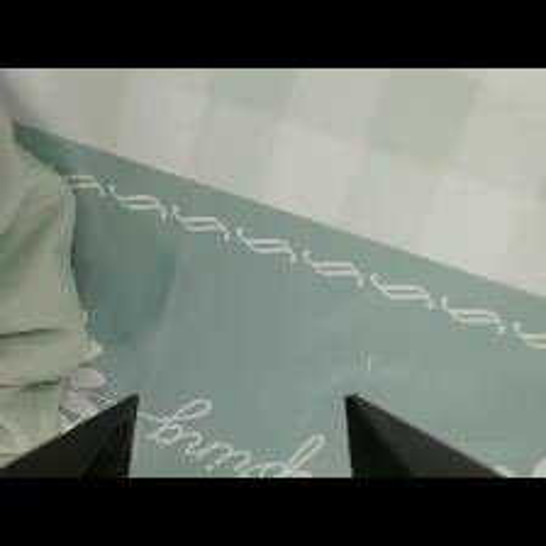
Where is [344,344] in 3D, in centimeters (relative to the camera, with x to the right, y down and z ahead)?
(5.5, 2.1, 28.4)

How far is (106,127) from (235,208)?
7.6cm

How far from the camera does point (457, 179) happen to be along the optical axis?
25.2cm

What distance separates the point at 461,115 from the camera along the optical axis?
0.24 metres

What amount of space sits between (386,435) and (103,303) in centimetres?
18.9

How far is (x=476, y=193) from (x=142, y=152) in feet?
0.52

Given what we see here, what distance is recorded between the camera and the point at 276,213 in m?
0.27

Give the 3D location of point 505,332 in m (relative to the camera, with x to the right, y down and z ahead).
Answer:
(0.127, 0.013, 0.266)

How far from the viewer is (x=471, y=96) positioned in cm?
24.2

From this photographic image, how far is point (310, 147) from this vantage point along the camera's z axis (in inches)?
10.30

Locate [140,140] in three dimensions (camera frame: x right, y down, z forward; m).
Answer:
(-0.048, -0.081, 0.277)

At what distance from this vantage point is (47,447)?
0.486ft

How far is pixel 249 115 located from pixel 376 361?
0.446 feet

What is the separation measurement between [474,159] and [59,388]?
23.6 centimetres

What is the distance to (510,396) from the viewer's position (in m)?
0.27

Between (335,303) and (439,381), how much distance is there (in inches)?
2.56

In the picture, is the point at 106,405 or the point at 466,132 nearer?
the point at 466,132

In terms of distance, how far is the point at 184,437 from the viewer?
1.044ft

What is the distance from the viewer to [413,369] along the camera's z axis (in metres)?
0.28
